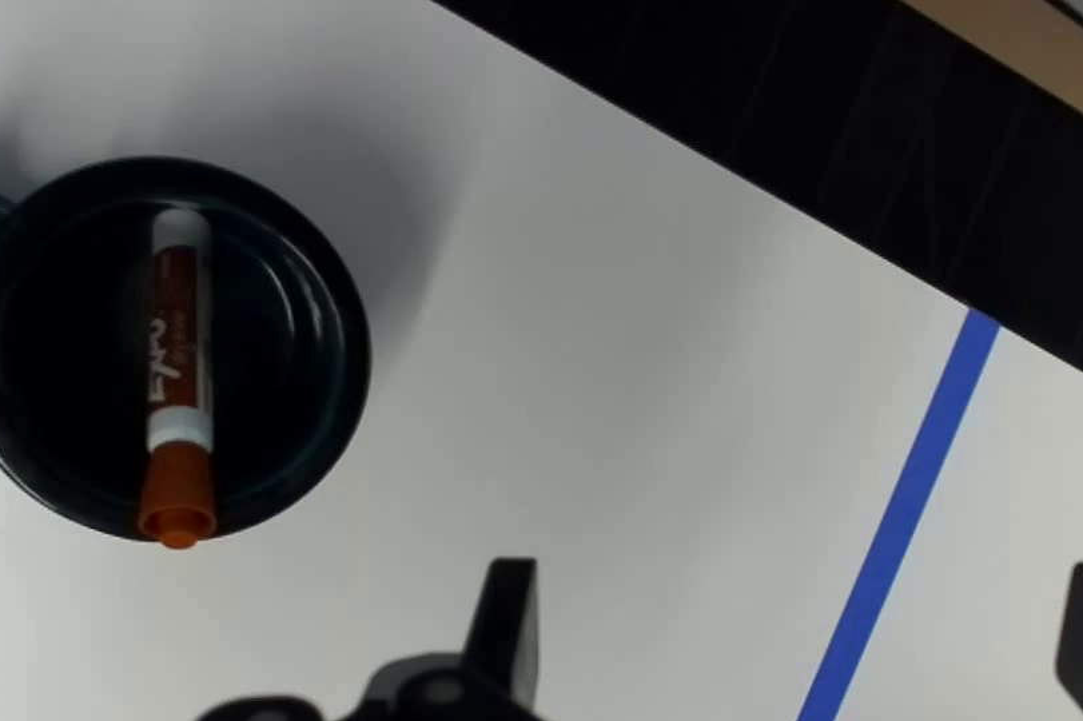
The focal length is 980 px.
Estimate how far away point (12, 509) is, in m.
0.340
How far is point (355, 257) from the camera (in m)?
0.366
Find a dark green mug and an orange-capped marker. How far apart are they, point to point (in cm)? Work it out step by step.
Dark green mug: pixel (43, 258), depth ≈ 25.6 cm
Orange-capped marker: pixel (179, 505), depth ≈ 25.9 cm
Difference in the image plane ≈ 7.3 cm
Depth difference = 25.9 − 25.6 = 0.3 cm
Distance = √(difference in the image plane² + depth difference²) = √(7.3² + 0.3²) = 7.3 cm
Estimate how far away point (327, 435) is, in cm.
28.8
